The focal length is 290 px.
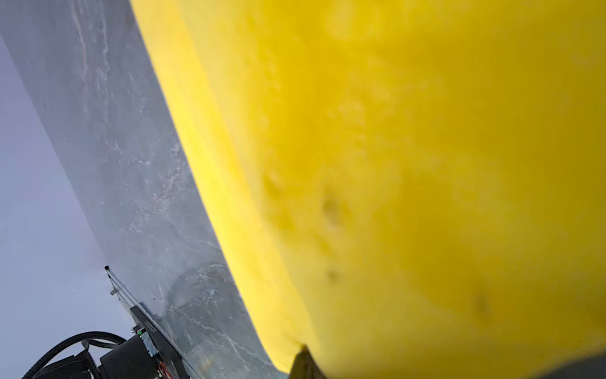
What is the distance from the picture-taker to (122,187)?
236 mm

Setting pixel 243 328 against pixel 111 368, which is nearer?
pixel 243 328

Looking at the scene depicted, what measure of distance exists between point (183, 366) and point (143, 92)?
322mm

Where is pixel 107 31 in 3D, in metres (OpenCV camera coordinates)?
(-0.090, -0.068, 0.141)

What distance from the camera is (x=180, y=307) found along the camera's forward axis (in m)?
0.238

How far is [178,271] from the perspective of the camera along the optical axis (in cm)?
20.2

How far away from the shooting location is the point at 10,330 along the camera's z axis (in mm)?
550

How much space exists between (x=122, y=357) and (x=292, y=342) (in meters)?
0.390

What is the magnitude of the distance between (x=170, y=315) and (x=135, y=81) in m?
0.225

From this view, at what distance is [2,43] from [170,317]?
56.9 centimetres

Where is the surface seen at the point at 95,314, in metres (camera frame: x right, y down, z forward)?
(-0.444, 0.252, 0.633)

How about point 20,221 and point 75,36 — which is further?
point 20,221

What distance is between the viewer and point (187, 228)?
157 millimetres

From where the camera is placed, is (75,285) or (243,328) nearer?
(243,328)

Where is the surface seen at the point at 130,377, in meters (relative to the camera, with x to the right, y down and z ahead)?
(-0.214, 0.220, 0.364)

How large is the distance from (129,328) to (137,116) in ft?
2.275

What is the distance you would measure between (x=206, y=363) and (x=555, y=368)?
255mm

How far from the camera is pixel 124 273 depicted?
43.8cm

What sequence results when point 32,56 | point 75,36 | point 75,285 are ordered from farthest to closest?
point 75,285 > point 32,56 > point 75,36

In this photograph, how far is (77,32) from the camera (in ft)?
0.584

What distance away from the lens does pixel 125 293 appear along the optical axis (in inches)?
20.85

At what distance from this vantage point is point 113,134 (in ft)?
0.655

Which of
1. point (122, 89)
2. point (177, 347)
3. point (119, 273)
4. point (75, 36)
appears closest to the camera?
point (122, 89)
